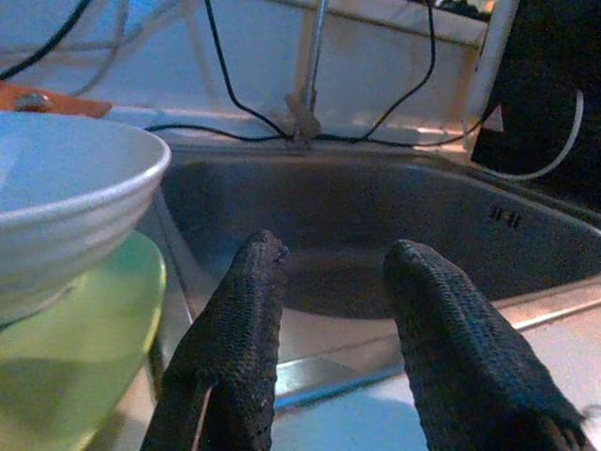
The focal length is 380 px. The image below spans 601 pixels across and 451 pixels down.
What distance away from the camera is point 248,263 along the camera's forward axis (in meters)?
0.086

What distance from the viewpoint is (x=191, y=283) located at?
9.03 inches

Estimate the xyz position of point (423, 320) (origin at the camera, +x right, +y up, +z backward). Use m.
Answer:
(0.024, -0.019, -0.075)

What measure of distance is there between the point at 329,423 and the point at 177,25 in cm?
52.8

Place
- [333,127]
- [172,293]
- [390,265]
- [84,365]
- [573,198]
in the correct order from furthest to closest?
[333,127]
[573,198]
[172,293]
[84,365]
[390,265]

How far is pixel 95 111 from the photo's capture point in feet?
1.180

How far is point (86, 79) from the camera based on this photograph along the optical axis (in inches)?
19.10

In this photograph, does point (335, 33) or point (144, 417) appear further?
point (335, 33)

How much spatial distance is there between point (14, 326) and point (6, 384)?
0.034m

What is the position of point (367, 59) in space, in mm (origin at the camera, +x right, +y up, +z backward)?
(110, 285, -647)

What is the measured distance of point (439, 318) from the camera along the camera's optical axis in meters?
0.070

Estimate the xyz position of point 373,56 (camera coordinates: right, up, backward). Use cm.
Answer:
(12.0, 29.1, -64.9)

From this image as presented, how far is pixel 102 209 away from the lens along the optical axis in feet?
0.417

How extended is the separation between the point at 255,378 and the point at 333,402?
115 millimetres

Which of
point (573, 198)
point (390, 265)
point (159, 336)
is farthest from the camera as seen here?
point (573, 198)

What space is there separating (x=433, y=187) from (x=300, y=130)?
245 mm

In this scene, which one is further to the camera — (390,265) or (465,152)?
(465,152)

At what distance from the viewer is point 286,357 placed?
181 mm

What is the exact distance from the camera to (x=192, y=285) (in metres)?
0.227

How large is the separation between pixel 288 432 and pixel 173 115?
0.505m

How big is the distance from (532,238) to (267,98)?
0.442 m

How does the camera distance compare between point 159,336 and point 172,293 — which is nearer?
point 159,336

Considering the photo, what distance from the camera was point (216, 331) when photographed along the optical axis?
0.067 meters
